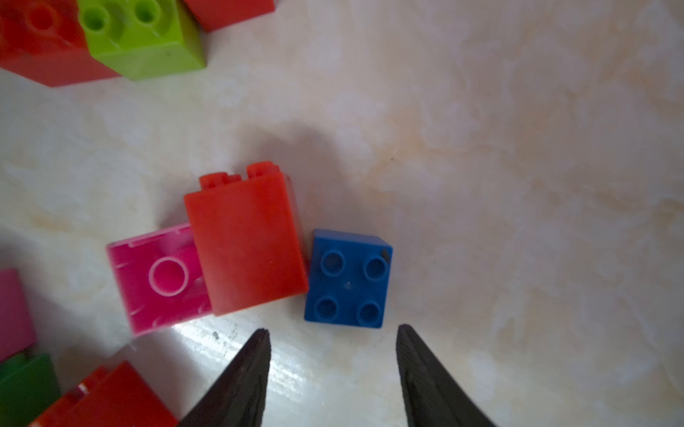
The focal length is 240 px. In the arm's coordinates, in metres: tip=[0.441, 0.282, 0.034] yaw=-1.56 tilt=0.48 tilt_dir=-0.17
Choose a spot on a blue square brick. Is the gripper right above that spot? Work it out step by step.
Blue square brick: at (347, 279)
Spot straight below the gripper: (330, 317)
Error right in the picture ≈ 0.005 m
Error up in the picture ≈ 0.023 m
Picture right, in the arm's axes = (cos(yaw), sin(yaw)) = (cos(-1.56), sin(-1.56)) = (0.011, -1.000)
Picture up, in the arm's axes = (-sin(yaw), cos(yaw)) = (1.000, 0.011)
Move = error right × picture right + error up × picture up = 0.005 × (0.011, -1.000) + 0.023 × (1.000, 0.011) = (0.023, -0.005) m
Target = tip + move = (0.441, 0.282) + (0.023, -0.005) = (0.464, 0.277) m
Distance to move = √(0.023² + (-0.005)²) = 0.024 m
Lined up (within 0.02 m)? 0.024 ≥ 0.02, so no
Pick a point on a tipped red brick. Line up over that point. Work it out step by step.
Tipped red brick: at (245, 244)
Spot straight below the gripper: (330, 317)
Error right in the picture ≈ -0.032 m
Error up in the picture ≈ 0.038 m
Picture right, in the arm's axes = (cos(yaw), sin(yaw)) = (cos(-1.56), sin(-1.56)) = (0.011, -1.000)
Picture up, in the arm's axes = (-sin(yaw), cos(yaw)) = (1.000, 0.011)
Move = error right × picture right + error up × picture up = -0.032 × (0.011, -1.000) + 0.038 × (1.000, 0.011) = (0.038, 0.032) m
Target = tip + move = (0.441, 0.282) + (0.038, 0.032) = (0.479, 0.314) m
Distance to move = √(0.038² + 0.032²) = 0.050 m
Lined up to begin with (within 0.02 m)? 0.050 ≥ 0.02, so no
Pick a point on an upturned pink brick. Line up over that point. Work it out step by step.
Upturned pink brick: at (162, 279)
Spot straight below the gripper: (330, 317)
Error right in the picture ≈ -0.064 m
Error up in the picture ≈ 0.025 m
Picture right, in the arm's axes = (cos(yaw), sin(yaw)) = (cos(-1.56), sin(-1.56)) = (0.011, -1.000)
Picture up, in the arm's axes = (-sin(yaw), cos(yaw)) = (1.000, 0.011)
Move = error right × picture right + error up × picture up = -0.064 × (0.011, -1.000) + 0.025 × (1.000, 0.011) = (0.024, 0.064) m
Target = tip + move = (0.441, 0.282) + (0.024, 0.064) = (0.465, 0.346) m
Distance to move = √(0.024² + 0.064²) = 0.068 m
Lined up to begin with (within 0.02 m)? 0.068 ≥ 0.02, so no
